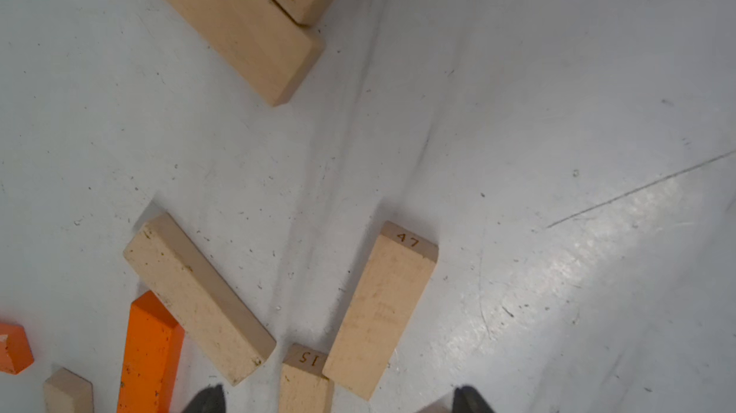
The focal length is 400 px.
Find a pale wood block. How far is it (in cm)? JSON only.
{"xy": [402, 257], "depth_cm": 15.6}
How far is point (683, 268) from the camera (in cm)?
13.6
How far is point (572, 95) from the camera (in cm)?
13.5
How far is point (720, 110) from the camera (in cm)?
12.2
